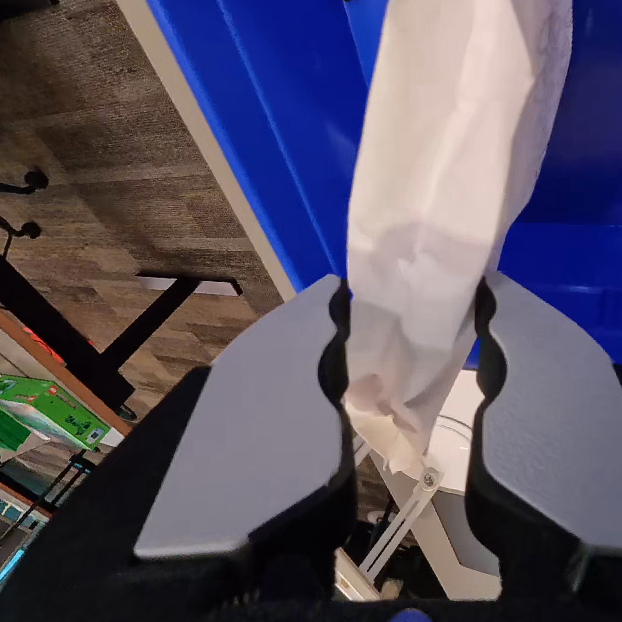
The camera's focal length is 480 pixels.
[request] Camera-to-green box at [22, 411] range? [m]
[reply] That's 1.53 m.
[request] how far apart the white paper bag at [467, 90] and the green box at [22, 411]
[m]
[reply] Approximately 1.67 m.
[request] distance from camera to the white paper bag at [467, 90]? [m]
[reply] Approximately 0.09 m.
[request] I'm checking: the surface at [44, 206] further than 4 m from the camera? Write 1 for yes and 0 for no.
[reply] 0
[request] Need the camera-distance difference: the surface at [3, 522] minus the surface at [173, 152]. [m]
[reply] 1.85 m farther.
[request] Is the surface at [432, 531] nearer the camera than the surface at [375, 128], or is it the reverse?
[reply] Going with the surface at [375, 128].
